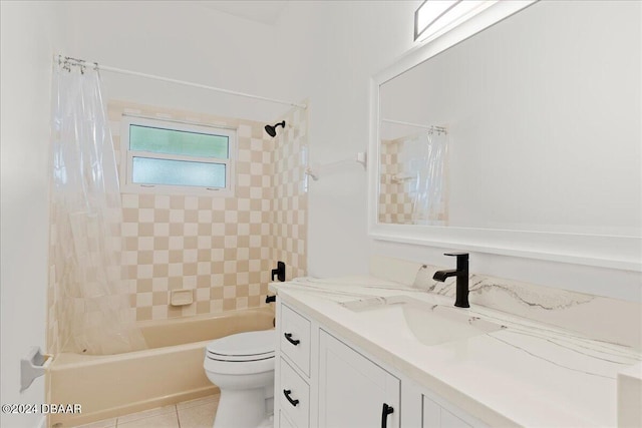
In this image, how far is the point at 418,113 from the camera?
1348 mm

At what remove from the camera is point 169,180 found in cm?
259

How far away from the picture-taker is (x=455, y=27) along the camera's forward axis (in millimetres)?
1152

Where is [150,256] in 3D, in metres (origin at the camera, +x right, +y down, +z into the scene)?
(-1.29, 0.32, 2.47)

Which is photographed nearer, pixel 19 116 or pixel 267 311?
pixel 19 116

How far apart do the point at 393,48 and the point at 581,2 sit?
29.1 inches

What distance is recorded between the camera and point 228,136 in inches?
110

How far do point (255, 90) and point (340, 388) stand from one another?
8.66ft

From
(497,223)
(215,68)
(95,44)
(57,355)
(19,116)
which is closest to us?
(497,223)

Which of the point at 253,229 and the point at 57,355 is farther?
the point at 253,229

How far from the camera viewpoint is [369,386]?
0.74 metres

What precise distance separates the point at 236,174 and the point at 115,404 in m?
1.76

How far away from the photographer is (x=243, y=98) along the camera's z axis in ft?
9.27

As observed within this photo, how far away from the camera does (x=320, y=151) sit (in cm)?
208

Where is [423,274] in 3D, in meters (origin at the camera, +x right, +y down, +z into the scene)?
(0.40, 0.23, 1.25)

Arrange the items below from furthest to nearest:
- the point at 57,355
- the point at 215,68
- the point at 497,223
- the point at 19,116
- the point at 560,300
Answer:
the point at 215,68, the point at 57,355, the point at 19,116, the point at 497,223, the point at 560,300

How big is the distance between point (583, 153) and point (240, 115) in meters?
2.52

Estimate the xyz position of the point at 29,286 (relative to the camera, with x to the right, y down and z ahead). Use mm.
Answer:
(-1227, 304, 1364)

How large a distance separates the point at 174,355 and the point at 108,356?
0.35 metres

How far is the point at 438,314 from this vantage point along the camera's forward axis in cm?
102

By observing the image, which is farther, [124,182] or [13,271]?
[124,182]

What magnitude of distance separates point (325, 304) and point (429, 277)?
0.45 meters

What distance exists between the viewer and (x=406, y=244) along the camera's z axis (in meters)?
1.37
